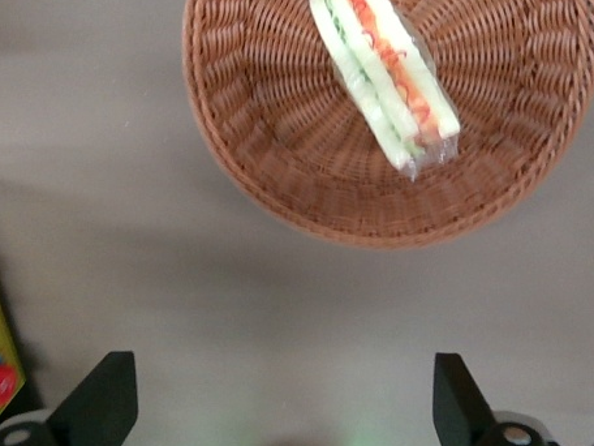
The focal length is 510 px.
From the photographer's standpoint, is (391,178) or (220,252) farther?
(220,252)

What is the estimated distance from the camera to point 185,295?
53.8 cm

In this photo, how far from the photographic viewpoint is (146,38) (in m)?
0.415

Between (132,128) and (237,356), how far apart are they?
0.271 meters

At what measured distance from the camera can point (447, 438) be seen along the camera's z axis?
13.0 cm

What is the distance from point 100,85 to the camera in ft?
1.442

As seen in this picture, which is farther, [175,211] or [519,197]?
[175,211]

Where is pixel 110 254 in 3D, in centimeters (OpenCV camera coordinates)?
(-18.9, 3.2, 52.5)

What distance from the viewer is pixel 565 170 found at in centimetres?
42.2

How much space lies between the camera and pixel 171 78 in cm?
42.9

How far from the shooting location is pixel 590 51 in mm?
323

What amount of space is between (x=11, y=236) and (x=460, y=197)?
44.2 centimetres

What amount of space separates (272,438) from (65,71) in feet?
1.532

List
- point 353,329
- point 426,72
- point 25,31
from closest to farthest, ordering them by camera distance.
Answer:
point 426,72, point 25,31, point 353,329

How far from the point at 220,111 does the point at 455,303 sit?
29.5 centimetres

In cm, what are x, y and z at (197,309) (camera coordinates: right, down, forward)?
(-10.4, 9.1, 54.5)

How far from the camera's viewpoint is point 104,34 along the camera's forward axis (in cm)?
41.8

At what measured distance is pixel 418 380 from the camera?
55.6 centimetres

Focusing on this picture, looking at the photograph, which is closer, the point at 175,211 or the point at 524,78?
the point at 524,78

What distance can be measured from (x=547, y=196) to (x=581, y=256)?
74mm

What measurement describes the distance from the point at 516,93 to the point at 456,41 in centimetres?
6.4

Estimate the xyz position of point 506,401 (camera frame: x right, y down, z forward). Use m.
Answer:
(0.232, 0.197, 0.555)

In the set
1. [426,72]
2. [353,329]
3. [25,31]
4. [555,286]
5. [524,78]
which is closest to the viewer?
[426,72]
